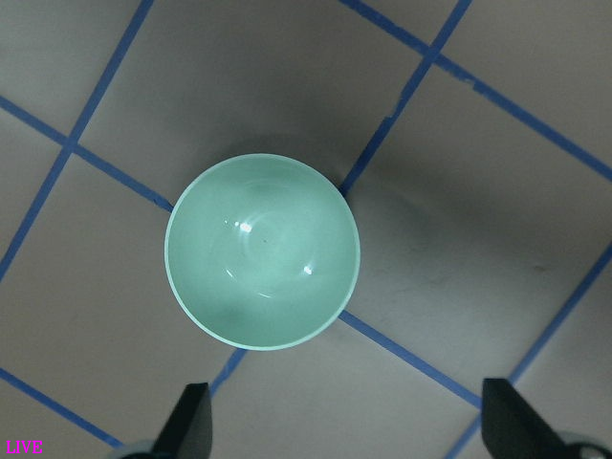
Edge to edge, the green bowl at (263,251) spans 0.15 meters.
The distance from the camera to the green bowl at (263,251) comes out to 0.38 meters.
